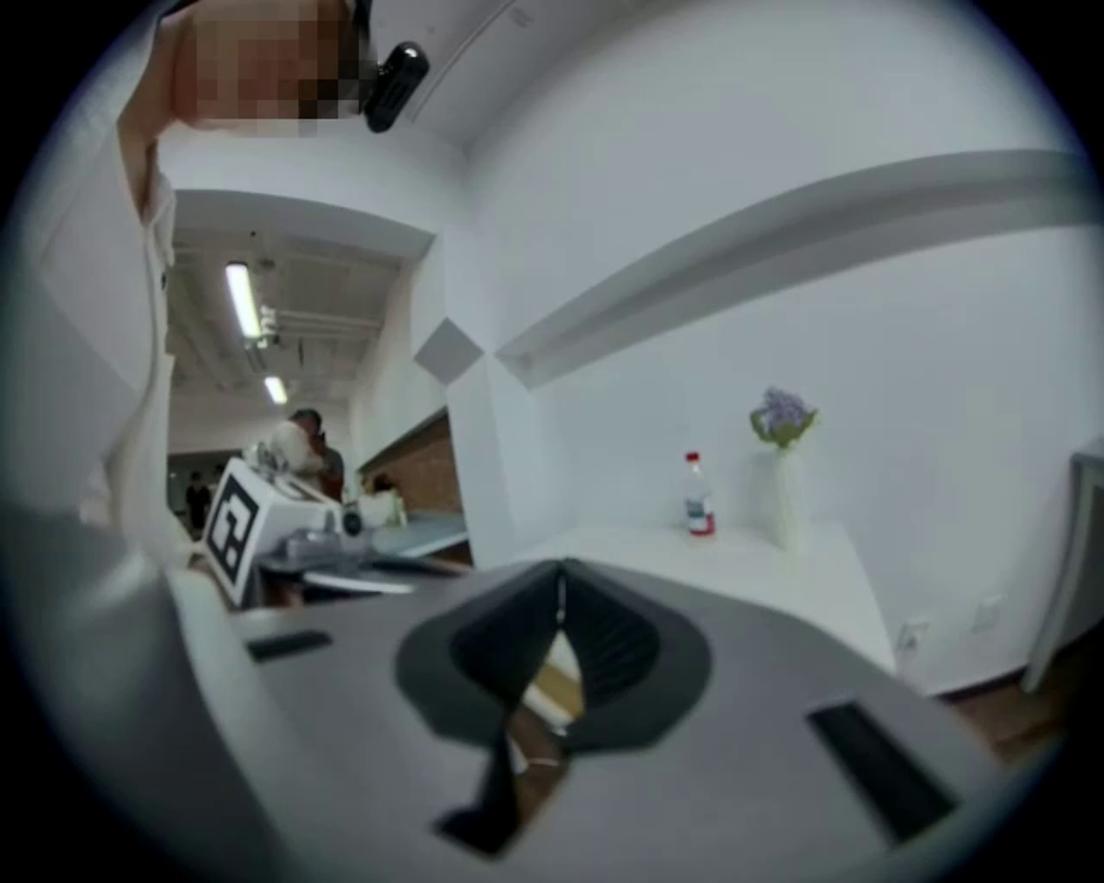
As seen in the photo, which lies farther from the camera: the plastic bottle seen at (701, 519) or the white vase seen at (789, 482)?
plastic bottle
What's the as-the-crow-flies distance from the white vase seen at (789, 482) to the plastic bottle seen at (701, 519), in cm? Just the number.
20.2
